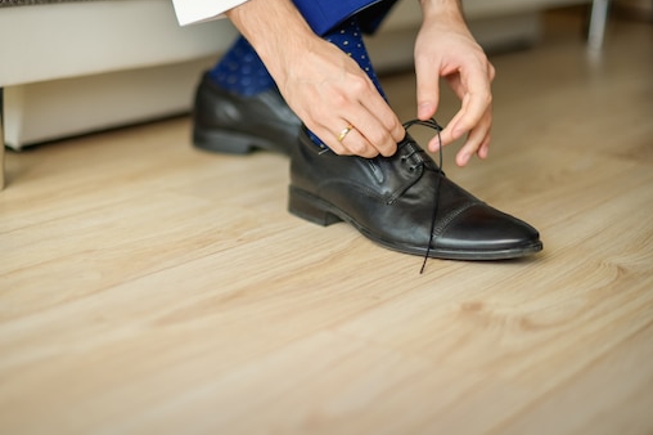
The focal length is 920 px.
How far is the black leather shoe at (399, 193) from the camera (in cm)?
89.9
